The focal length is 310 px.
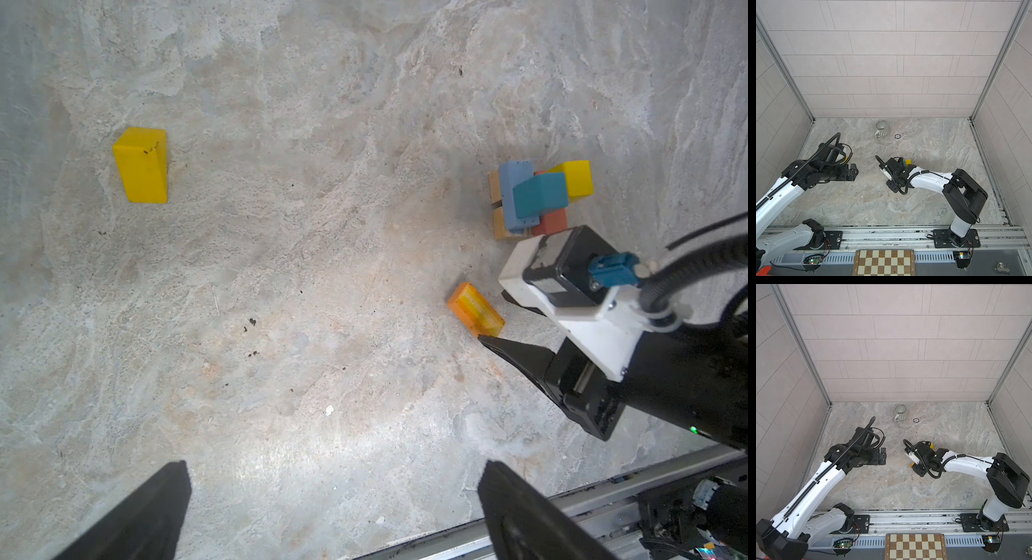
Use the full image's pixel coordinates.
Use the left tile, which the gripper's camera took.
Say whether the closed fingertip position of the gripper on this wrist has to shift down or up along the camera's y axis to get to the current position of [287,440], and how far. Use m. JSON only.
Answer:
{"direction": "down", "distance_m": 0.078}

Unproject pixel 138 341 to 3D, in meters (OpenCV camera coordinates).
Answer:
(-0.192, 0.047, 0.231)

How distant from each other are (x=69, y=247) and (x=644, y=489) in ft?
2.077

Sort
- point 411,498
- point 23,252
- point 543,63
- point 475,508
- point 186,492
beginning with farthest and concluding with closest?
1. point 543,63
2. point 475,508
3. point 411,498
4. point 23,252
5. point 186,492

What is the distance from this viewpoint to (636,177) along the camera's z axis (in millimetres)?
430

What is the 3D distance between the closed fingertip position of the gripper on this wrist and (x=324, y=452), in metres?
0.208

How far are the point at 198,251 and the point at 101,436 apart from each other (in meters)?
0.156

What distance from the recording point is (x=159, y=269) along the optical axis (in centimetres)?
24.0

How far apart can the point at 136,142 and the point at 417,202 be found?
0.801ft

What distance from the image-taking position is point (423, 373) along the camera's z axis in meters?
0.314

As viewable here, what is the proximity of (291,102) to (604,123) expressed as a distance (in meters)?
0.368

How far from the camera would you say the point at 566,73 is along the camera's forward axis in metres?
0.404

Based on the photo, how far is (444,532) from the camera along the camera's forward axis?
30.8 cm

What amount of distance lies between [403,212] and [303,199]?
0.099m

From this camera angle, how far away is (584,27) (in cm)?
41.7

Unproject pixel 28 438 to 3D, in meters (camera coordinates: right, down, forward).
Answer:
(-0.260, 0.110, 0.200)

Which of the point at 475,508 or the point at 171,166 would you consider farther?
the point at 475,508

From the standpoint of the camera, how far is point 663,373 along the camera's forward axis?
0.687 ft

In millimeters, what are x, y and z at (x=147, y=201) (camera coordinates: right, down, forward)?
(-186, -60, 240)

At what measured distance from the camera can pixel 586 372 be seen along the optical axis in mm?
229

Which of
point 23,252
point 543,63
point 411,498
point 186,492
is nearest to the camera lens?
point 186,492

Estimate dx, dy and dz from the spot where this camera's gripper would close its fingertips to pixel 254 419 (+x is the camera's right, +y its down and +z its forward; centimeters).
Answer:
(-9.3, 5.7, 16.6)

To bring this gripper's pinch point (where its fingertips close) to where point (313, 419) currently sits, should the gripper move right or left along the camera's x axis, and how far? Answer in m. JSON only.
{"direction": "left", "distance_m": 0.043}

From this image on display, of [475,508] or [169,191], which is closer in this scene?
[169,191]

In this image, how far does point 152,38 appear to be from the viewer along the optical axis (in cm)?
25.3

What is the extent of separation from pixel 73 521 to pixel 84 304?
15.7 centimetres

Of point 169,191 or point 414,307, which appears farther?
point 414,307
